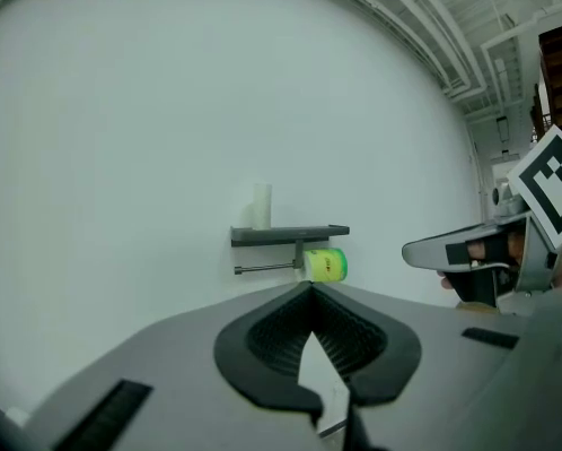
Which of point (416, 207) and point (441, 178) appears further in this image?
point (441, 178)

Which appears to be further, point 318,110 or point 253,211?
point 318,110

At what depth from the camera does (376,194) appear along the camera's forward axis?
1.862 ft

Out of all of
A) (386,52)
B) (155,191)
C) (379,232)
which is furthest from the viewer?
(386,52)

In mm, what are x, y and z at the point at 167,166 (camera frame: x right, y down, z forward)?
(-267, -127, 355)

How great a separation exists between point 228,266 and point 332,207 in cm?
33.3

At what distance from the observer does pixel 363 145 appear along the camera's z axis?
54.8cm

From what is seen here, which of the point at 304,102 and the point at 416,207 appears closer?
the point at 304,102

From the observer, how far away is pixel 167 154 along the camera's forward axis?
352 mm

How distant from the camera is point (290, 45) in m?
0.439

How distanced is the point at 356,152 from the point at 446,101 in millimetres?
1928

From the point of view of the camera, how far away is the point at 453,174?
0.896 metres

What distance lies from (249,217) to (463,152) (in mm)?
2183

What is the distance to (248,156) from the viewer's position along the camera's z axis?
415 mm

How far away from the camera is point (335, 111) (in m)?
0.504

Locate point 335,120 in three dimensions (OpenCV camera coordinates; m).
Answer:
(0.183, -0.366, 0.503)

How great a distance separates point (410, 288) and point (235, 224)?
802 millimetres

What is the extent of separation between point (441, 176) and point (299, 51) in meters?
1.139

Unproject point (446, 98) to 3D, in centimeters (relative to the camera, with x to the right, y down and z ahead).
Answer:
(183.4, -140.2, 104.4)

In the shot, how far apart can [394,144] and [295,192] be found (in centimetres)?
57.5

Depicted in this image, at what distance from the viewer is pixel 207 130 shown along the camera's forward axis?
0.378m

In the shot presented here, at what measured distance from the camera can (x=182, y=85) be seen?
34.4 cm

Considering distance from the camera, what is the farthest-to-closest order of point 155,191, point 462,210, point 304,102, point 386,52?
point 462,210
point 386,52
point 304,102
point 155,191
